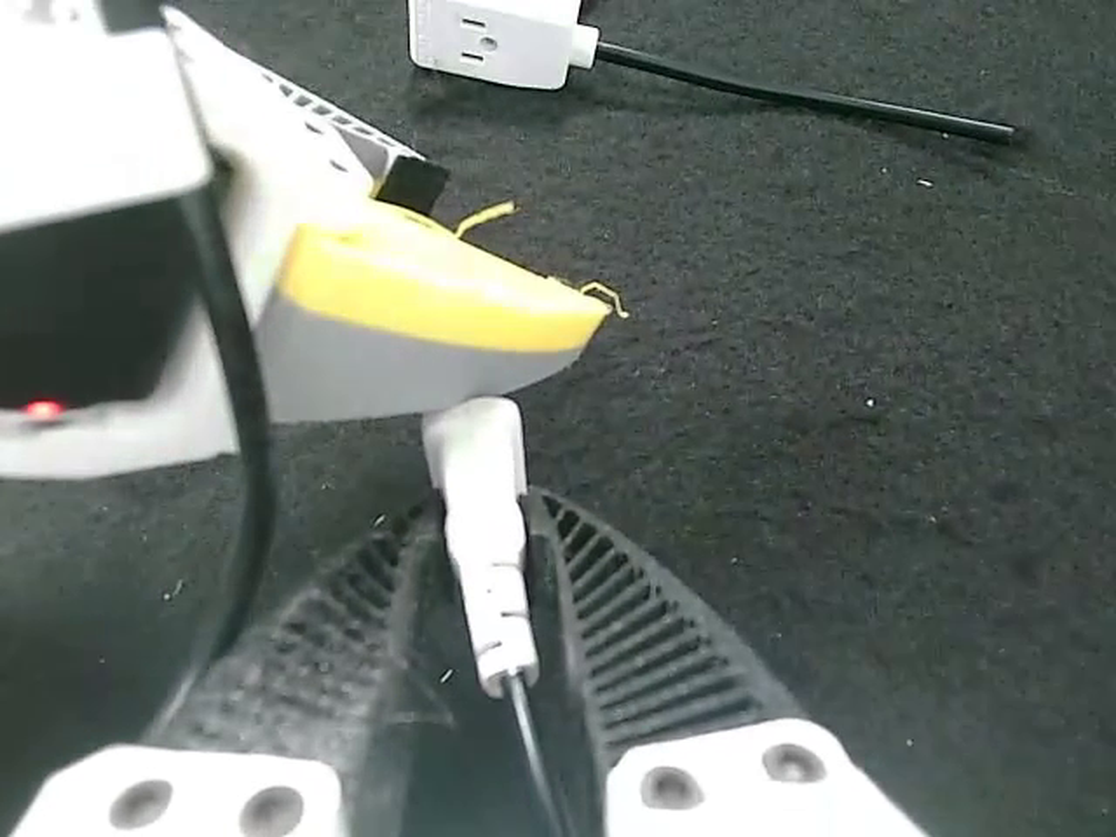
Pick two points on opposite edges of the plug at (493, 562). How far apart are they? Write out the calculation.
Physical span ≈ 4.0 cm
Opposite edges: (467, 401), (512, 673)
Apparent span = √((512 − 467)² + (673 − 401)²) = 276 px
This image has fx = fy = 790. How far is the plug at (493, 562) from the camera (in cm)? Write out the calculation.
Distance = focal length × physical span ÷ apparent span = 790 × 4.0 ÷ 276 = 11.4 cm
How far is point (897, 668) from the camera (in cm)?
17.7
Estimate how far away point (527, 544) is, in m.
0.12
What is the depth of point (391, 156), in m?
0.15
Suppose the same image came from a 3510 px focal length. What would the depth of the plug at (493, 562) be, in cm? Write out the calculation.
Distance = focal length × physical span ÷ apparent span = 3510 × 4.0 ÷ 276 = 50.9 cm
